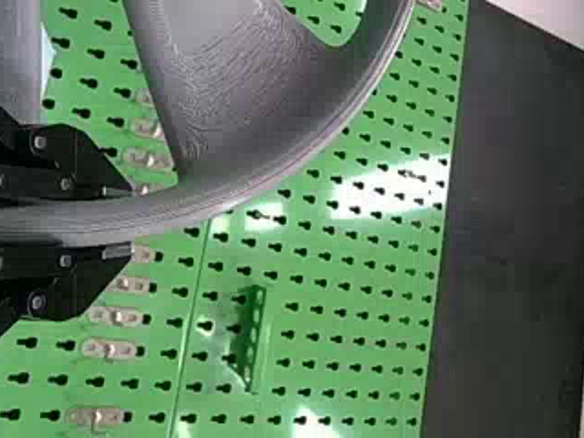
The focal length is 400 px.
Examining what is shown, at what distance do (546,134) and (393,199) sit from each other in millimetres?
593

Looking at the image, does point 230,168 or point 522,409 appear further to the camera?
point 522,409

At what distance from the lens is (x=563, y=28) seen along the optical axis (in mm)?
1149

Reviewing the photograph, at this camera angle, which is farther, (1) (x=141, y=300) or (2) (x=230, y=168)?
(1) (x=141, y=300)

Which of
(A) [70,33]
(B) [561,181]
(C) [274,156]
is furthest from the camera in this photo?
(B) [561,181]

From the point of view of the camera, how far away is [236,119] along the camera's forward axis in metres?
0.150

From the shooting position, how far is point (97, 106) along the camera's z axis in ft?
2.009

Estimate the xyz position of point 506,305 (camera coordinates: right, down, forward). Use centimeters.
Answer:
(54.5, 22.1, 99.6)

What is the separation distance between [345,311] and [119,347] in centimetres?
39.8

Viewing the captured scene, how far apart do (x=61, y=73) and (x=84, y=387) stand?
0.480 metres

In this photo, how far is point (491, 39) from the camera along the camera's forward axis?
102.3cm

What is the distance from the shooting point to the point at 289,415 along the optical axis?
692 millimetres

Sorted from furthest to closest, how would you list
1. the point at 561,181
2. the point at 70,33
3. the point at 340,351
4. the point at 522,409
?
the point at 561,181 → the point at 522,409 → the point at 340,351 → the point at 70,33

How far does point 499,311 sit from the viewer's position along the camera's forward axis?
987 millimetres

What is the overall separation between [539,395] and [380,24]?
3.898ft

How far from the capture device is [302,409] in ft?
2.303

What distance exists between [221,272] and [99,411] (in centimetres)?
27.4

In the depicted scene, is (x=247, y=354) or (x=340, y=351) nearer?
(x=247, y=354)

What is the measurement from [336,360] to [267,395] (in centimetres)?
14.3

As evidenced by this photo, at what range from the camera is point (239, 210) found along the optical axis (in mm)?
687

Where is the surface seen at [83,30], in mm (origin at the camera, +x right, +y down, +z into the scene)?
(-327, -296, 612)

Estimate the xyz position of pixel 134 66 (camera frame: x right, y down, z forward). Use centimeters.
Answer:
(-26.1, -25.2, 65.0)

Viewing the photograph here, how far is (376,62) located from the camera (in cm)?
15.5
